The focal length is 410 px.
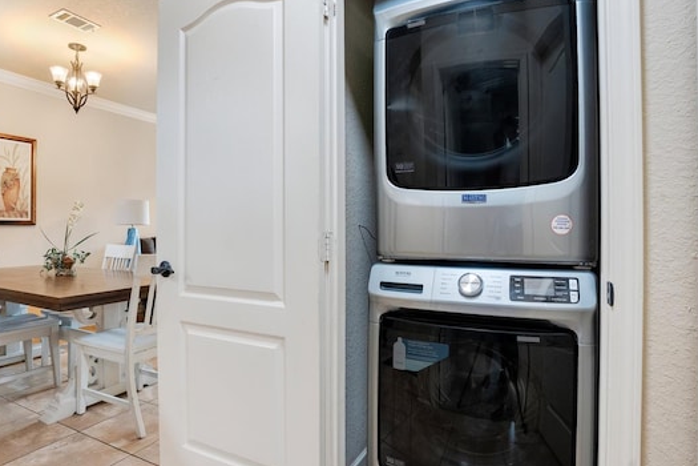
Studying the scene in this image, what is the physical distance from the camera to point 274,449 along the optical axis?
4.68 ft

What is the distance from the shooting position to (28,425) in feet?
7.30

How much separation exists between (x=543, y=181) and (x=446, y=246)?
13.3 inches

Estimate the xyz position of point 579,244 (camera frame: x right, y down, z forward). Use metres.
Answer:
(0.64, 0.03, 1.18)

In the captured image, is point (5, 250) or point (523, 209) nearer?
point (523, 209)

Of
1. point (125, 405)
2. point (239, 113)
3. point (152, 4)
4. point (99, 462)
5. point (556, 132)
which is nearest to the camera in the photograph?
point (556, 132)

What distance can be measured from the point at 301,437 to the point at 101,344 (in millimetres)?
1554

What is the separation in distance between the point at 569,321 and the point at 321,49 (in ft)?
3.63

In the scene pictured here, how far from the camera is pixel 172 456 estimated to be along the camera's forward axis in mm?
1630

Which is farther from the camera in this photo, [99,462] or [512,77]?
[99,462]

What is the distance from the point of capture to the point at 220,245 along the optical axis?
4.88 ft

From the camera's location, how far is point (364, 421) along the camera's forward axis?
1924mm

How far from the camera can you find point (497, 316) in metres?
1.23

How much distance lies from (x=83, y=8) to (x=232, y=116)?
2.18 metres

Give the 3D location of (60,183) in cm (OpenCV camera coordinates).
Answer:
(-323, -56, 431)

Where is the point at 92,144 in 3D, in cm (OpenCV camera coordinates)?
(-307, -106, 463)

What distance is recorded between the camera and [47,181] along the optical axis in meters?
4.18

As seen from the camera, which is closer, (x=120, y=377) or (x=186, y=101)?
(x=186, y=101)

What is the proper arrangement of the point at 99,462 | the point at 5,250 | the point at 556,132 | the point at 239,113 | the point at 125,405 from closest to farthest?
1. the point at 556,132
2. the point at 239,113
3. the point at 99,462
4. the point at 125,405
5. the point at 5,250

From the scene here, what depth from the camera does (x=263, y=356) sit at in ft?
4.67

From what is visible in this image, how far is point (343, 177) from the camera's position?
142 centimetres

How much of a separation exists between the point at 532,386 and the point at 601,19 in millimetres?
976

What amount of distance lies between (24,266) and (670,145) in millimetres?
4677
